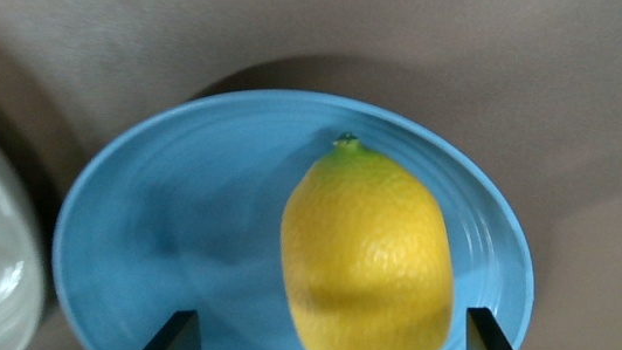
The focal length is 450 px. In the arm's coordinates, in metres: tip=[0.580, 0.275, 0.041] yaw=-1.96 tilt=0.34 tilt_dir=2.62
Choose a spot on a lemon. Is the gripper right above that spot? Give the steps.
Lemon: pixel (366, 259)
Where the gripper would land: (334, 315)
Error right in the picture ≈ 0.012 m
Error up in the picture ≈ 0.032 m
Picture right, in the arm's axes = (cos(yaw), sin(yaw)) = (cos(-1.96), sin(-1.96)) = (-0.379, -0.925)
Picture up, in the arm's axes = (-sin(yaw), cos(yaw)) = (0.925, -0.379)
Move = error right × picture right + error up × picture up = 0.012 × (-0.379, -0.925) + 0.032 × (0.925, -0.379) = (0.025, -0.023) m
New position = tip + move = (0.580, 0.275) + (0.025, -0.023) = (0.605, 0.252) m
Length of the move = √(0.025² + (-0.023)²) = 0.034 m
Lined up (within 0.02 m)? 0.034 ≥ 0.02, so no
